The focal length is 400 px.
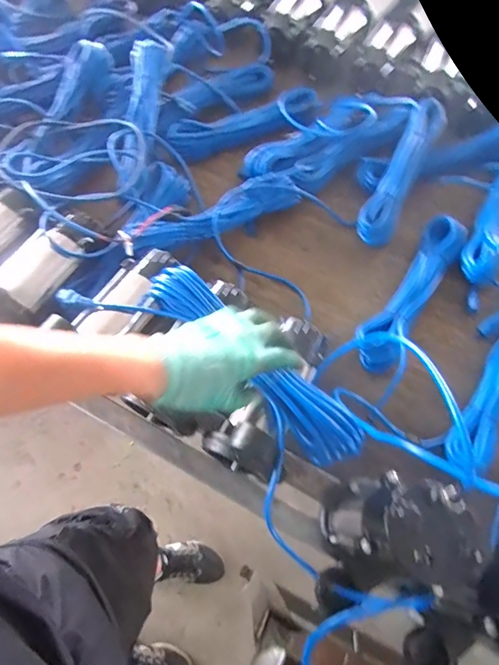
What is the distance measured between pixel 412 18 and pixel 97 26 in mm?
731

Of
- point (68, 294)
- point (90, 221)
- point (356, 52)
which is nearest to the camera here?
point (68, 294)

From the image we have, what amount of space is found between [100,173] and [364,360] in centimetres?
59.9

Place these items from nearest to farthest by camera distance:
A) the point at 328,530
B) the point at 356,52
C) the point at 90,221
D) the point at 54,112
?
the point at 328,530 < the point at 90,221 < the point at 54,112 < the point at 356,52

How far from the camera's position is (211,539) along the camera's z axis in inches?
48.39

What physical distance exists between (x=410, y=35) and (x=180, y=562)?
4.879 ft

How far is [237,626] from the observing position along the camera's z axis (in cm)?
112.7

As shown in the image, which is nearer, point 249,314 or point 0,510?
point 249,314

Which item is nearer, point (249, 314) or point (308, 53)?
point (249, 314)

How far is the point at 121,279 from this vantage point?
0.628m

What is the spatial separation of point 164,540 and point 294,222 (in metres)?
1.044

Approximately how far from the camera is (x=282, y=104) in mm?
859

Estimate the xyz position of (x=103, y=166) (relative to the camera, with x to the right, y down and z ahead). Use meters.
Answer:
(-0.277, -0.317, 0.754)

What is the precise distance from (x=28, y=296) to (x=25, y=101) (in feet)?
1.514

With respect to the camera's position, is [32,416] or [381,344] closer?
[381,344]

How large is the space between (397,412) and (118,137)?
0.718 meters

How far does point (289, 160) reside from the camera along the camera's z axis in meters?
0.774

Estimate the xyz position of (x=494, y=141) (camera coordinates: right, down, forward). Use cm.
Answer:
(50.8, -39.6, 82.0)

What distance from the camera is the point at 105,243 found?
2.168 ft

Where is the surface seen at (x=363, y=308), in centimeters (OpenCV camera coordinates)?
(21.2, -4.4, 73.5)

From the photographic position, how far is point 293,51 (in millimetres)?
918

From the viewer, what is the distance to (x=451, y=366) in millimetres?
679

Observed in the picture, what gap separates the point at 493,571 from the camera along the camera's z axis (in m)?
0.392
